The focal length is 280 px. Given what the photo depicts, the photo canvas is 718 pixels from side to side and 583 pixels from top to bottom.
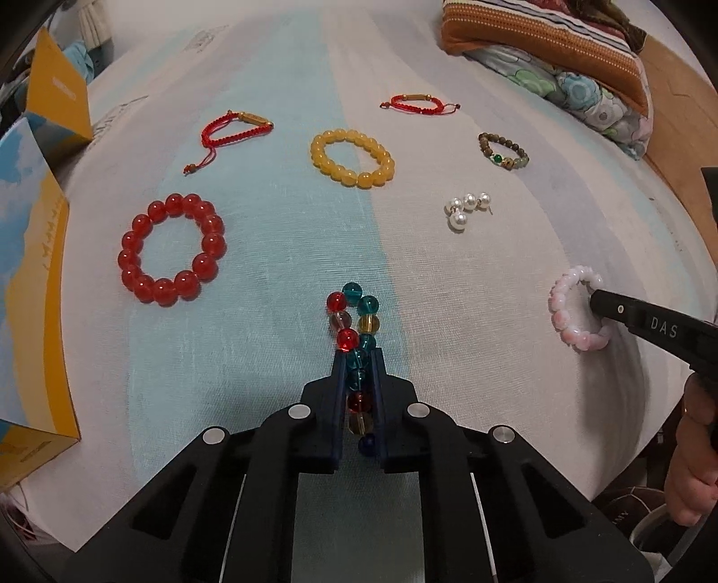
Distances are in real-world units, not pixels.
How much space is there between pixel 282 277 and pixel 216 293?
0.115ft

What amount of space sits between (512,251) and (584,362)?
0.09 m

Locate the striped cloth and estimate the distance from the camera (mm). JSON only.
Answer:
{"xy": [278, 250], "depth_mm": 140}

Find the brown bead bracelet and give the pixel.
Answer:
(502,150)

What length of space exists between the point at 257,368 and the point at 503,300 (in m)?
0.13

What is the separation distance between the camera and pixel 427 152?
19.8 cm

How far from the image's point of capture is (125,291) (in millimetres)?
118

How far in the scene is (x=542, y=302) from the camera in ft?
0.48

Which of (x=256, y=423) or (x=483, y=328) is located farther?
(x=483, y=328)

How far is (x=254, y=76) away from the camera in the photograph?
11.27 inches

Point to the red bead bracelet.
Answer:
(172,249)

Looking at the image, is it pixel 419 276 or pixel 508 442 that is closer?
pixel 508 442

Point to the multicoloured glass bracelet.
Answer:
(354, 314)

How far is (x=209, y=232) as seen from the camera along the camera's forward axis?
13.7 centimetres

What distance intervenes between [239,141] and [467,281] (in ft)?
0.65

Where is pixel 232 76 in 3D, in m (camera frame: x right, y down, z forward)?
(-0.191, -0.335, 0.290)

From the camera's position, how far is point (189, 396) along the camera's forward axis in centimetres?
10.3

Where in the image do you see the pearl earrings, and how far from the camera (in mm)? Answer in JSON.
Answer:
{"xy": [466, 208], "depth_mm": 168}

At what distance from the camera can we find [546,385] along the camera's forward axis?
123 millimetres

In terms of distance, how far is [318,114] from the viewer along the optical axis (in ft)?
0.71

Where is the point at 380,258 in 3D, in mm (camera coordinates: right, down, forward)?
(12, -20, 144)

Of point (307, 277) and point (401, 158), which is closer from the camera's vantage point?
point (307, 277)

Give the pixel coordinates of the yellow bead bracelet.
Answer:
(352, 157)
